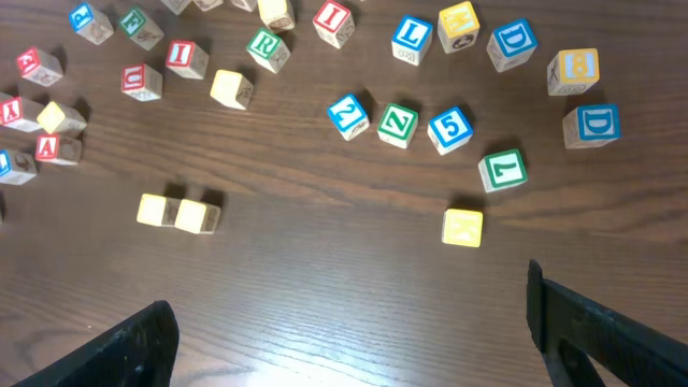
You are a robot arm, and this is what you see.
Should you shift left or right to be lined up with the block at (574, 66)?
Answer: Confirmed: right.
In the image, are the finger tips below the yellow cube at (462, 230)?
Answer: Yes.
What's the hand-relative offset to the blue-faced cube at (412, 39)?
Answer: 6.7 centimetres right, 6.6 centimetres up and 29.4 centimetres forward.
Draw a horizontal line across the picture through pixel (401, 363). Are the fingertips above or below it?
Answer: In the picture, the fingertips are above pixel (401, 363).
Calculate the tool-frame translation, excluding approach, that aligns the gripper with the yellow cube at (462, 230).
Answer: Go 10.5 centimetres right and 8.6 centimetres down.
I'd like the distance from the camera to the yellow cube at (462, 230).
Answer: It's about 30.5 centimetres away.
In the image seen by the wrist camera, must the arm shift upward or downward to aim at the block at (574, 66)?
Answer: It's up.
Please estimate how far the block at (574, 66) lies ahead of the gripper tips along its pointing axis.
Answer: Still 25.1 centimetres.
